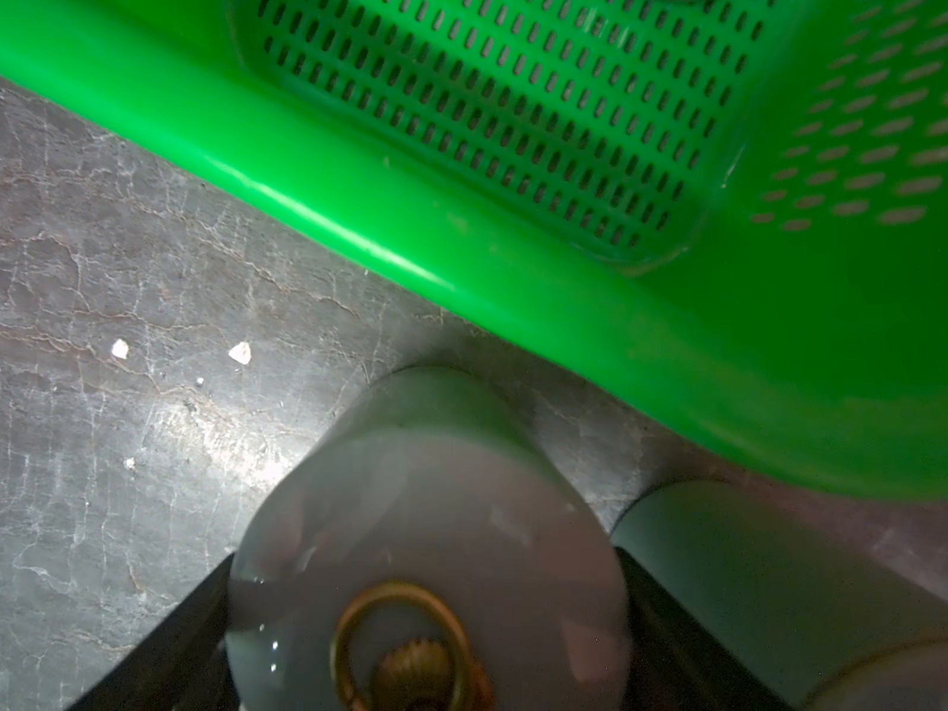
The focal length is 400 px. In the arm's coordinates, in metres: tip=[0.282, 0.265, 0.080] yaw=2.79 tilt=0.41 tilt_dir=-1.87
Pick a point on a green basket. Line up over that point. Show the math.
Green basket: pixel (473, 93)
Spot straight below the gripper: (425, 472)
Gap right in the image ≈ 0.016 m
Gap up in the image ≈ 0.138 m
Image right, in the arm's axes = (cos(yaw), sin(yaw)) = (cos(2.79), sin(2.79)) = (-0.939, 0.344)
Image up, in the arm's axes = (-sin(yaw), cos(yaw)) = (-0.344, -0.939)
Move = gap right · image right + gap up · image up = 0.016 · (-0.939, 0.344) + 0.138 · (-0.344, -0.939) = (-0.062, -0.124) m
New position = tip + move = (0.282, 0.265) + (-0.062, -0.124) = (0.220, 0.141) m
Distance to move = √((-0.062)² + (-0.124)²) = 0.139 m
Lined up already (within 0.02 m)? 0.139 ≥ 0.02, so no
